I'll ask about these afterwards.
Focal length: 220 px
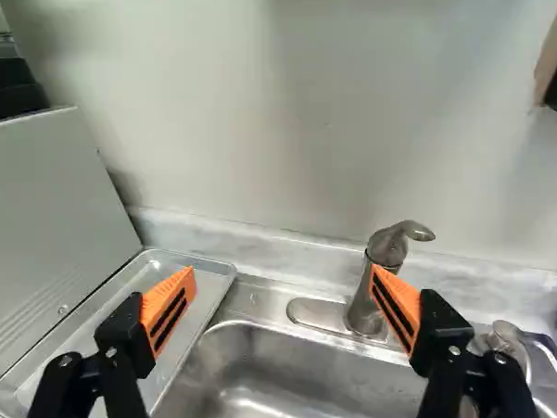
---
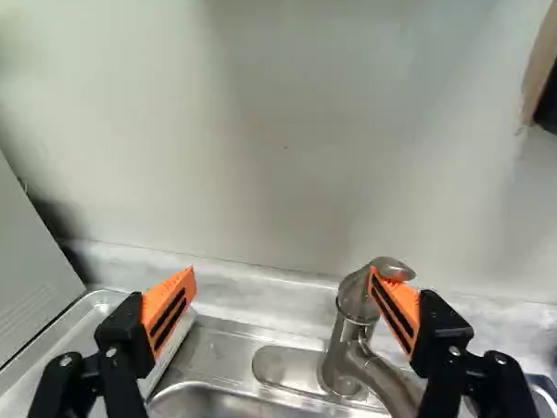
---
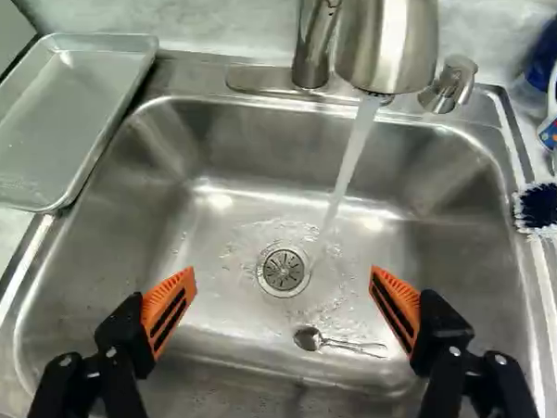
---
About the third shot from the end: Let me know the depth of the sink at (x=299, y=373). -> approx. 37.8 cm
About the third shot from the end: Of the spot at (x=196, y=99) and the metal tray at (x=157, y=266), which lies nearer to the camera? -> the spot at (x=196, y=99)
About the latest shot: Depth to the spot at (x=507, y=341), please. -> approx. 20.9 cm
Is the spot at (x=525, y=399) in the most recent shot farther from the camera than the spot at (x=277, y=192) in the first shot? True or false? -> false
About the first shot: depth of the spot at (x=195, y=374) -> approx. 32.5 cm
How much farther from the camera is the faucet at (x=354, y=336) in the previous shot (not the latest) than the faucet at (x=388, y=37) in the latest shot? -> 11.9 cm
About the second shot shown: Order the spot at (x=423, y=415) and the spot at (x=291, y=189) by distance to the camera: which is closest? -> the spot at (x=423, y=415)
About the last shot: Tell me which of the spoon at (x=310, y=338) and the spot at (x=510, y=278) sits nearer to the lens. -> the spot at (x=510, y=278)
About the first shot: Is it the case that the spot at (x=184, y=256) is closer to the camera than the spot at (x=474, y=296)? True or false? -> false
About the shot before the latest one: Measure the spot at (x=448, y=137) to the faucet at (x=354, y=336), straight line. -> approx. 23.5 cm
